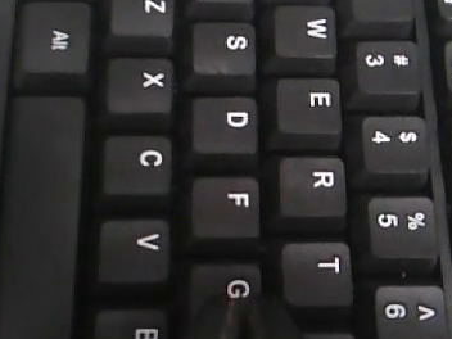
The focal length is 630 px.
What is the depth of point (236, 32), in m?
0.147
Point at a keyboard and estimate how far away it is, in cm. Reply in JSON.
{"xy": [190, 108], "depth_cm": 14.2}
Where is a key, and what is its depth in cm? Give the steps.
Pixel: (53, 30)
Opposite edges: (51, 91), (54, 5)
Apparent size = sqrt((54 - 51)**2 + (91 - 5)**2) = 86 px
Real size ~ 2.1 cm
Depth = focal length * real size / apparent size = 630 * 2.1 / 86 = 15.4 cm
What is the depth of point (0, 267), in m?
0.132
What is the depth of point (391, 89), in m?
0.145
